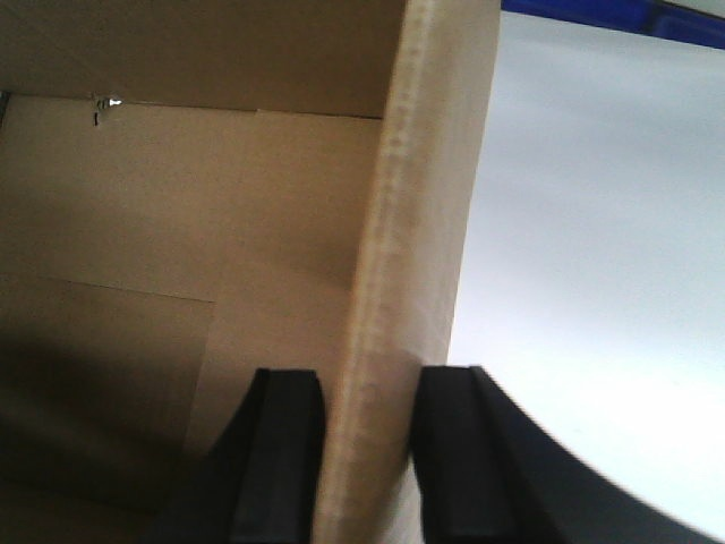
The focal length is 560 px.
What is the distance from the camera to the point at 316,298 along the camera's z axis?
13.26 inches

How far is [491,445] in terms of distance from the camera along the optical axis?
8.6 centimetres

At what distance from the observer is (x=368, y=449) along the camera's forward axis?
8.0 cm

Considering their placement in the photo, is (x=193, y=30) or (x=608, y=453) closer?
(x=193, y=30)

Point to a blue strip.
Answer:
(612, 15)

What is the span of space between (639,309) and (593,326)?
1.47 inches

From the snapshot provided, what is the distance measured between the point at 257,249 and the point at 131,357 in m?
0.098

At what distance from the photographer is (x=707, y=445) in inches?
15.51

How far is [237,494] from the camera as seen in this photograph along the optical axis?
0.077 meters

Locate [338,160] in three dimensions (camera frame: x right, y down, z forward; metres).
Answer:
(-0.015, -0.057, 0.350)

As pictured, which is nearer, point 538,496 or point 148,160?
point 538,496

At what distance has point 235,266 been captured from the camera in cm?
34.3

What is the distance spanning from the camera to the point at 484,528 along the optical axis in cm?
7.3

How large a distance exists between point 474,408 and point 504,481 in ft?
0.051

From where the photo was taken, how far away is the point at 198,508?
74 mm

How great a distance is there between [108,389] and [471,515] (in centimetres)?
31.6

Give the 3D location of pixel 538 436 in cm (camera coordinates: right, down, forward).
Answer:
(2.6, 2.7, 8.3)

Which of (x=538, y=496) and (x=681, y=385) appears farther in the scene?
(x=681, y=385)
